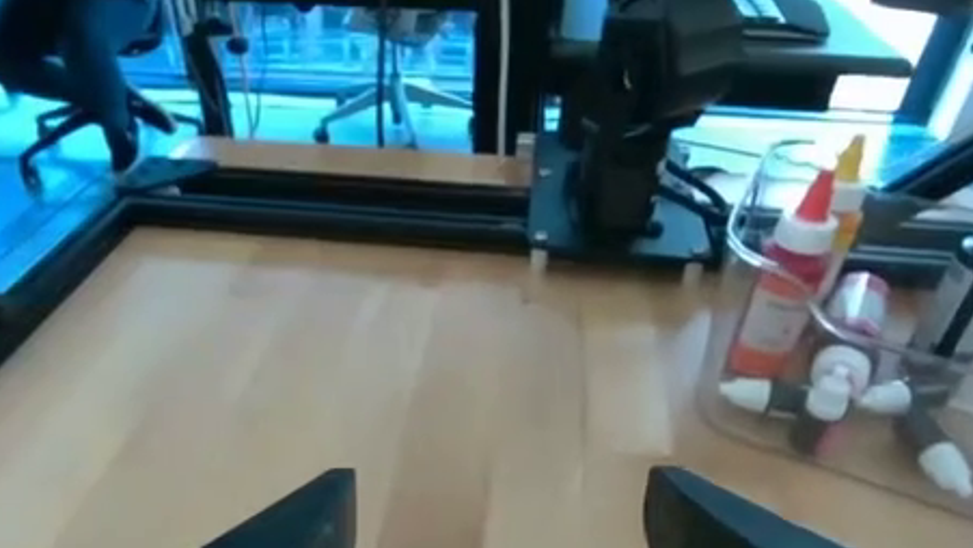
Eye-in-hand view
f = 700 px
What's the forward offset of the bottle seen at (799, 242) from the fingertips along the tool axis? 25.7 cm.
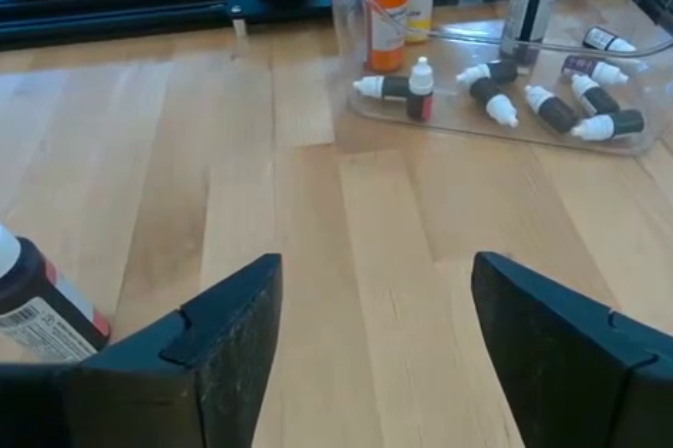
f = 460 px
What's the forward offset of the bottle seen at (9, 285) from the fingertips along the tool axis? 6.1 cm.
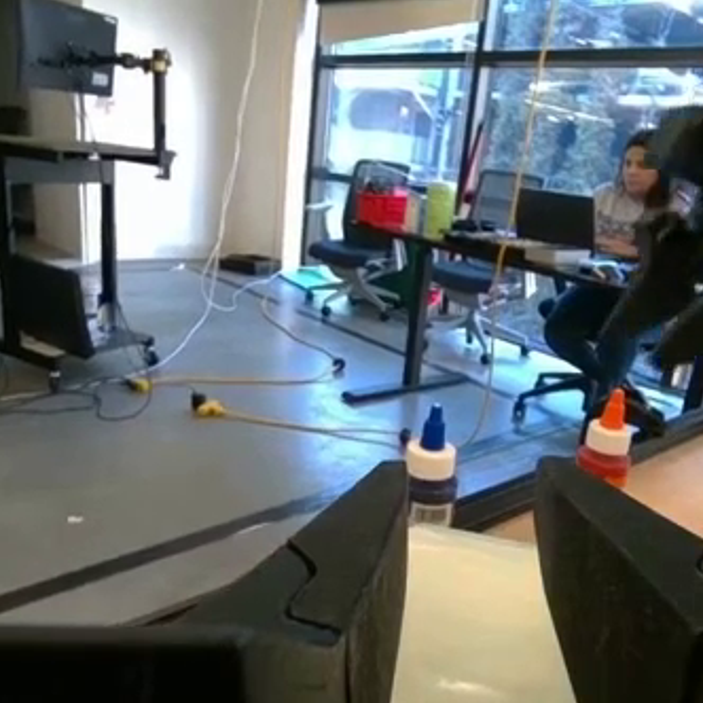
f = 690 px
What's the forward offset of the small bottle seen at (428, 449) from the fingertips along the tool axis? 25.1 cm.
